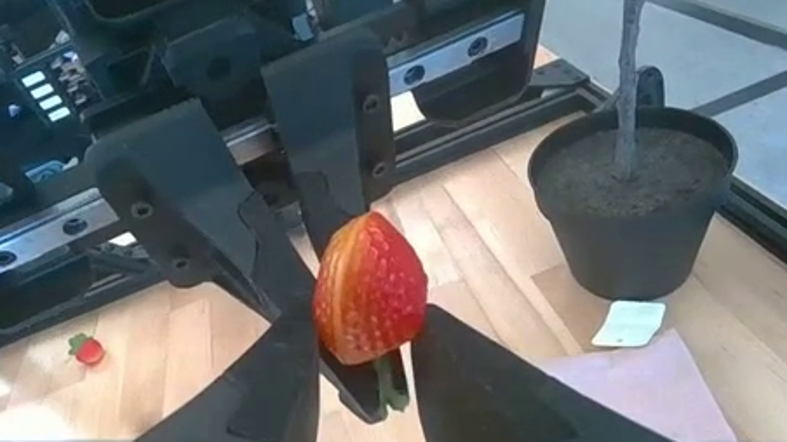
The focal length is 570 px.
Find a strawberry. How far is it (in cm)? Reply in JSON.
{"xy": [371, 284], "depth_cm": 9.6}
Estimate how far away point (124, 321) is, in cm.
63.1
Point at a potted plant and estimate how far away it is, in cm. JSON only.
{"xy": [631, 169], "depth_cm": 35.9}
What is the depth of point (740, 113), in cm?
162.8
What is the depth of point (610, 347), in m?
0.374
